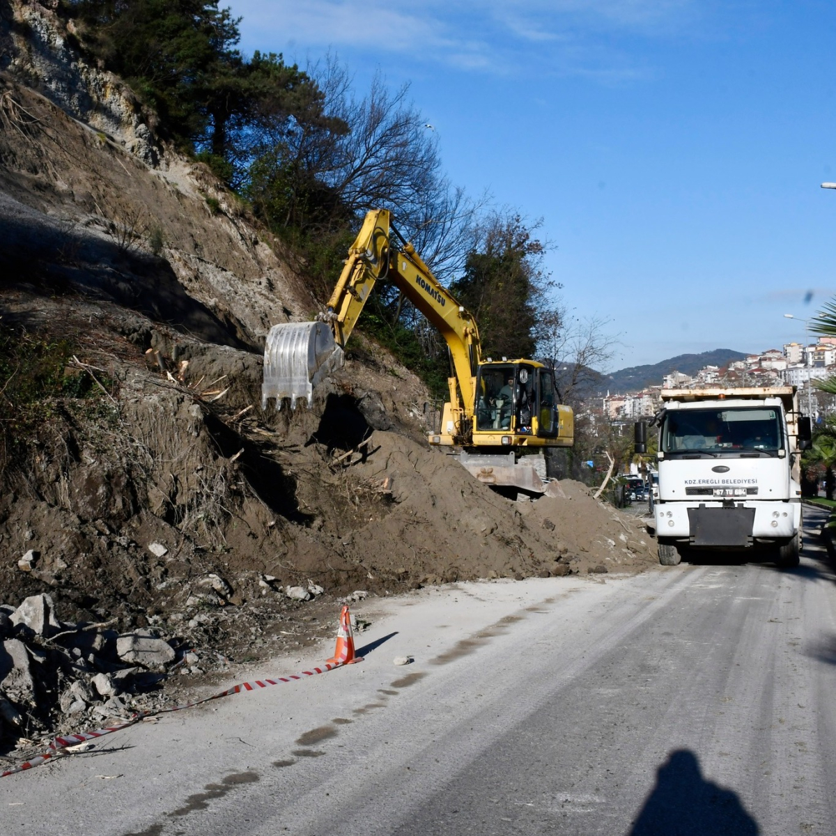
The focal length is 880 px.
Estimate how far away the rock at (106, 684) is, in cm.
657.4
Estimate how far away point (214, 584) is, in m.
9.812
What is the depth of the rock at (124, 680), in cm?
693.0
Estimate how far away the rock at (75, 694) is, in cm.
634.4
